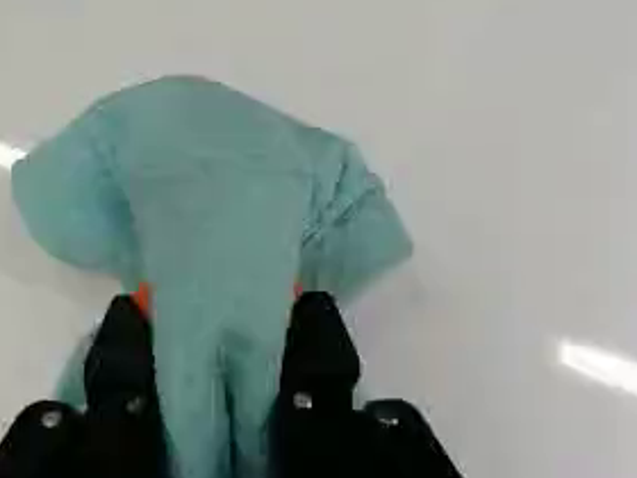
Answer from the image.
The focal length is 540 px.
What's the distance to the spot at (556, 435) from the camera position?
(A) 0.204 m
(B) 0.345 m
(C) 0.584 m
A
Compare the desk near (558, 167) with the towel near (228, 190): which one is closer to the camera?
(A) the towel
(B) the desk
A
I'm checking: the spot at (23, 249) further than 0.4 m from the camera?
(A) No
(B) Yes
A
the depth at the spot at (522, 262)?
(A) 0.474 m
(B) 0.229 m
B
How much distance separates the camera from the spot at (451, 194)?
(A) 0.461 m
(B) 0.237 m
B
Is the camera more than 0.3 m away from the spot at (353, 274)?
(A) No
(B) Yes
A
